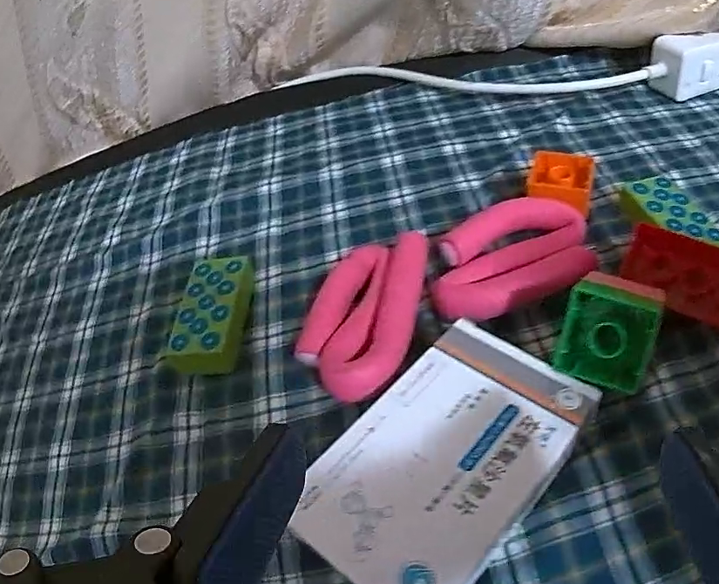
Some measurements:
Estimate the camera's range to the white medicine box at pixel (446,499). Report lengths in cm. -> 15.4 centimeters
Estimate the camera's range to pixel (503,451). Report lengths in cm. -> 16.1 centimeters
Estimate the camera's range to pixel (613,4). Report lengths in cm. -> 34.7 centimeters
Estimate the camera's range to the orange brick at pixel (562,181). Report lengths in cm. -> 24.9 centimeters
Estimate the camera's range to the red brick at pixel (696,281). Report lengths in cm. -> 18.5 centimeters
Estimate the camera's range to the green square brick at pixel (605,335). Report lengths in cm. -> 16.9 centimeters
